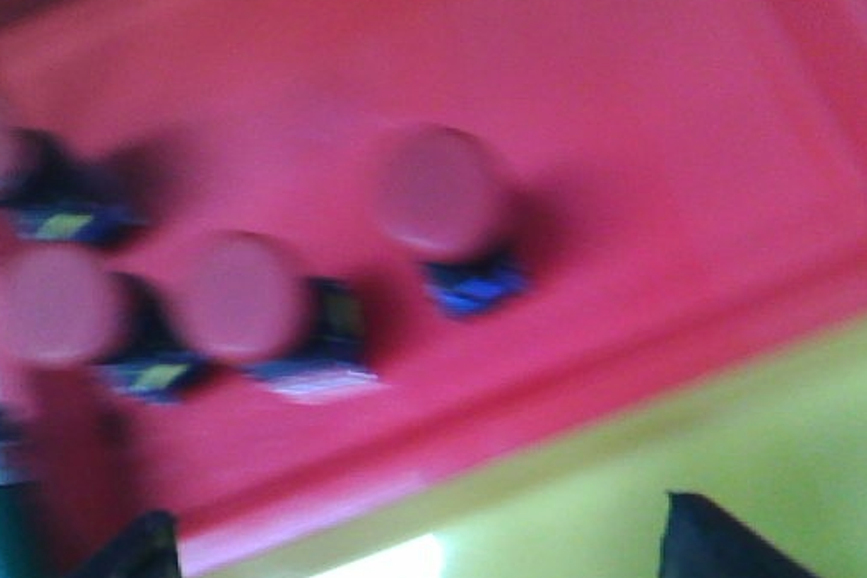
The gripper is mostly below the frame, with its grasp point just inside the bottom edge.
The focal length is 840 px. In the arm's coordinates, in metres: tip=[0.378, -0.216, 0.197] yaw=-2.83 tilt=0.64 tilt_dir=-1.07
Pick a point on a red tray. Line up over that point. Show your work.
Red tray: pixel (732, 135)
Spot straight below the gripper: (504, 569)
Gap right in the picture: about 0.087 m
Gap up in the picture: about 0.146 m
Picture right, in the arm's axes = (cos(yaw), sin(yaw)) = (cos(-2.83), sin(-2.83)) = (-0.952, -0.307)
Picture up, in the arm's axes = (-sin(yaw), cos(yaw)) = (0.307, -0.952)
Move = gap right * picture right + gap up * picture up = 0.087 * (-0.952, -0.307) + 0.146 * (0.307, -0.952) = (-0.038, -0.166) m
Goal = tip + move = (0.378, -0.216) + (-0.038, -0.166) = (0.340, -0.382) m
Distance to move = sqrt((-0.038)^2 + (-0.166)^2) = 0.170 m
Lined up already (within 0.02 m)? 0.170 >= 0.02, so no
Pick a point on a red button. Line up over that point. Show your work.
Red button: pixel (245, 298)
Spot straight below the gripper: (504, 569)
Gap right in the picture: about -0.064 m
Gap up in the picture: about 0.073 m
Picture right, in the arm's axes = (cos(yaw), sin(yaw)) = (cos(-2.83), sin(-2.83)) = (-0.952, -0.307)
Picture up, in the arm's axes = (-sin(yaw), cos(yaw)) = (0.307, -0.952)
Move = gap right * picture right + gap up * picture up = -0.064 * (-0.952, -0.307) + 0.073 * (0.307, -0.952) = (0.083, -0.050) m
Goal = tip + move = (0.378, -0.216) + (0.083, -0.050) = (0.461, -0.266) m
Distance to move = sqrt(0.083^2 + (-0.050)^2) = 0.097 m
Lined up already (within 0.02 m)? 0.097 >= 0.02, so no
